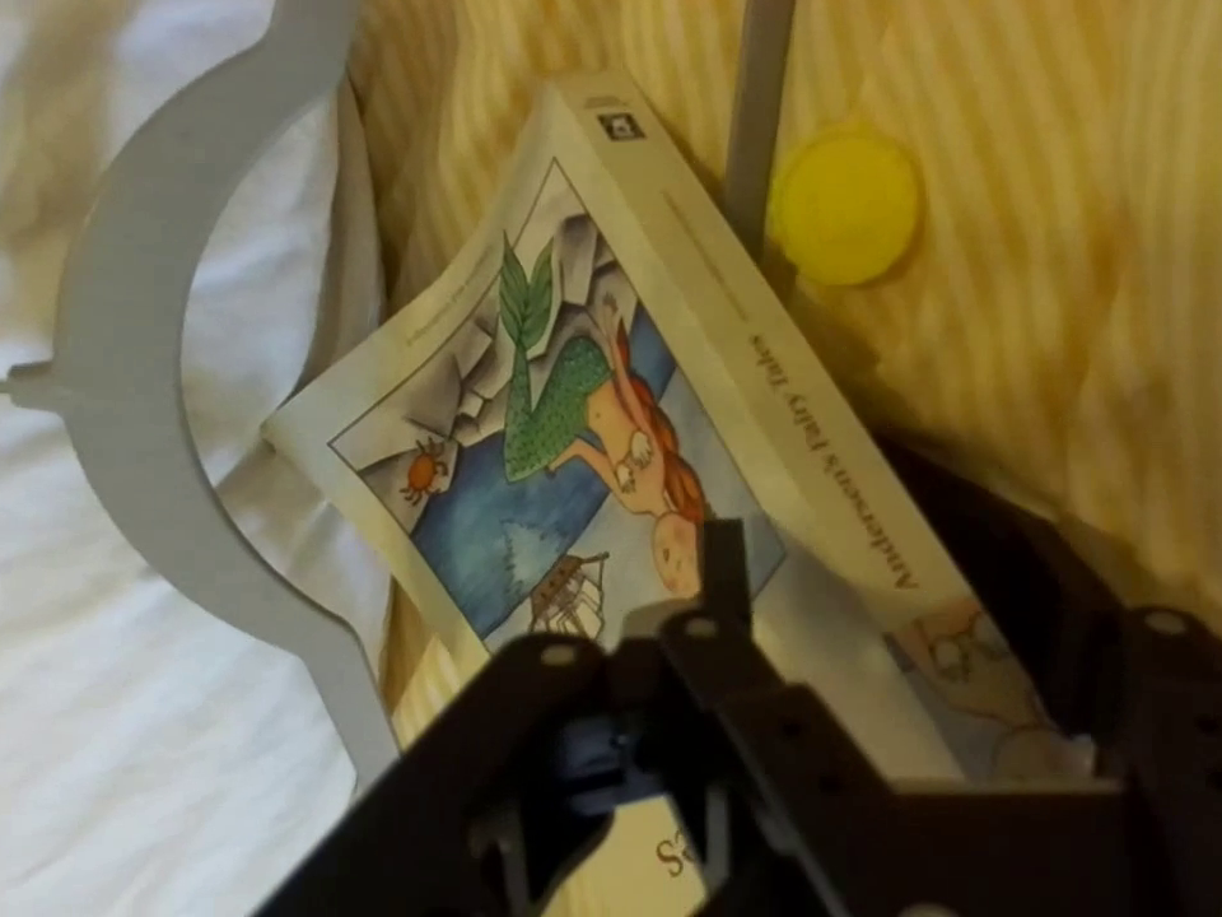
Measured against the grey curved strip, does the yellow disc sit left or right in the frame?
Right.

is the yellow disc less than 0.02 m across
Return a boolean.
False

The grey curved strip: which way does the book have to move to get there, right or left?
Left.

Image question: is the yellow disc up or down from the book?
Up.

